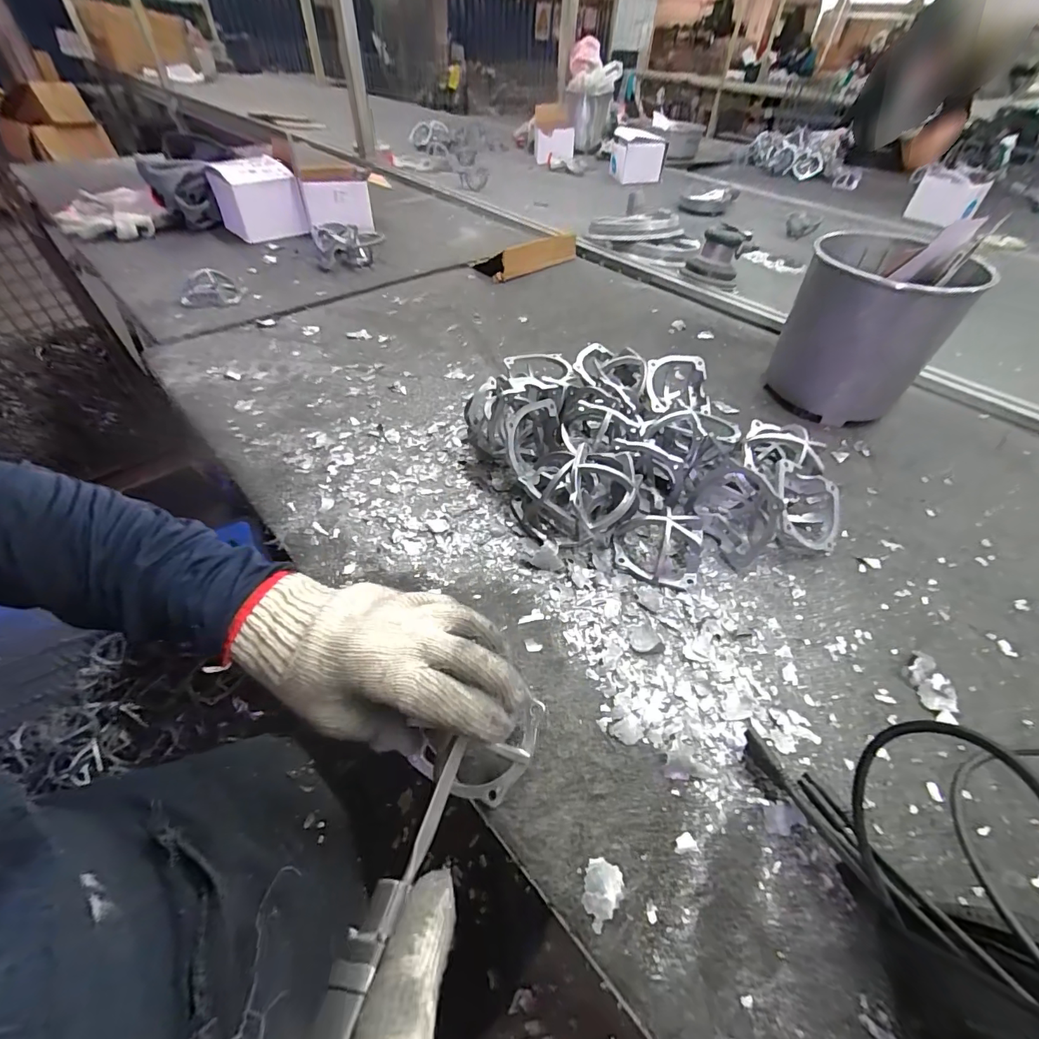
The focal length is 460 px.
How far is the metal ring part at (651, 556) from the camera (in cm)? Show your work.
Edges: (612, 549), (702, 549)
Actual size: about 8.2 cm
Apparent size = 702 - 612 = 90 px
Distance from the camera = focal length * actual size / apparent size = 460 * 8.2 / 90 = 41.9 cm
